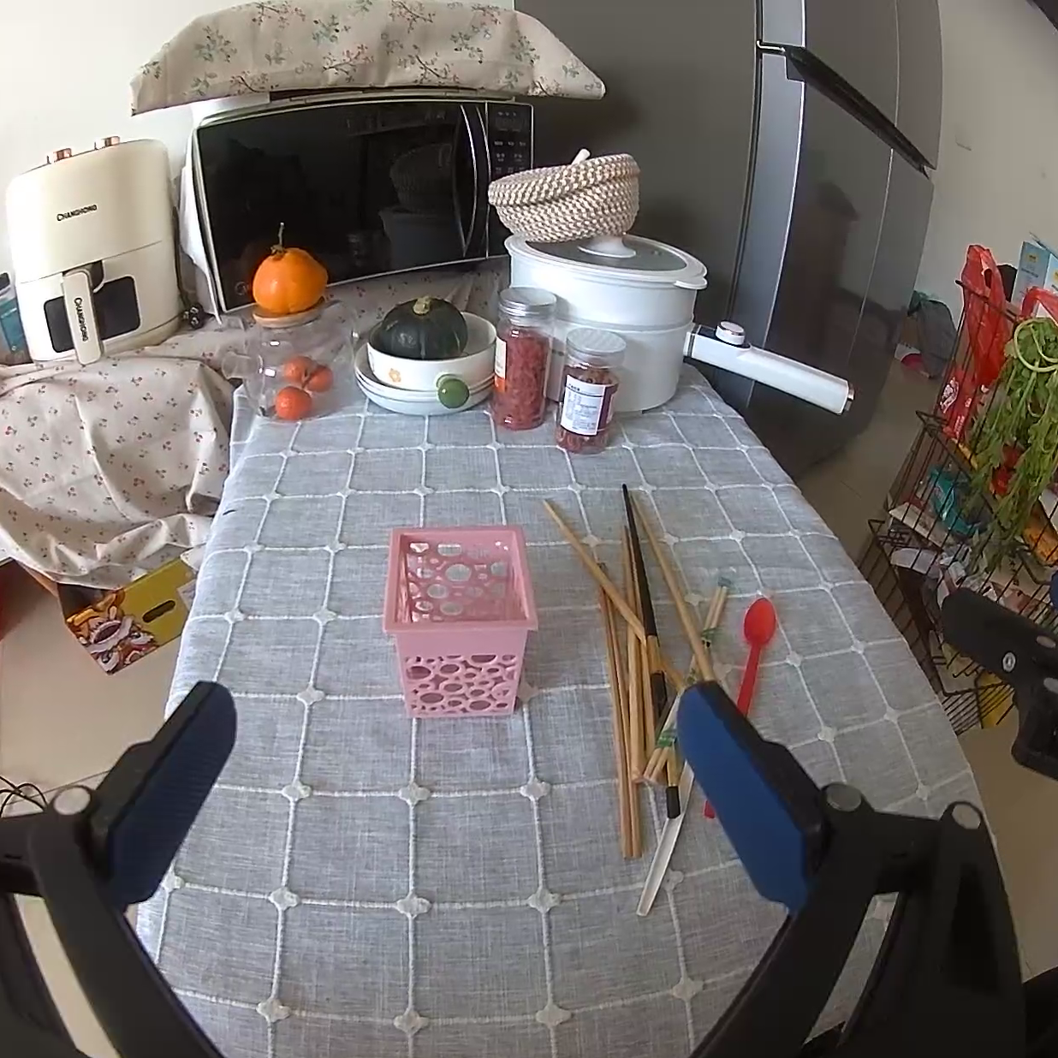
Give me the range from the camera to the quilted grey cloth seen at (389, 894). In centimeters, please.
23.6 cm
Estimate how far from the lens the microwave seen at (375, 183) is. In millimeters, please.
534 mm
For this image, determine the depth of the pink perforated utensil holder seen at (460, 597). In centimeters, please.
33.4 cm
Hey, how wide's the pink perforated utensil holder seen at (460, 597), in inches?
3.0 in
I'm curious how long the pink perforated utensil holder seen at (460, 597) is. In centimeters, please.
11.3 cm
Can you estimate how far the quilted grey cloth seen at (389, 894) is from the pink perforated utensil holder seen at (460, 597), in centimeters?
18.8 cm
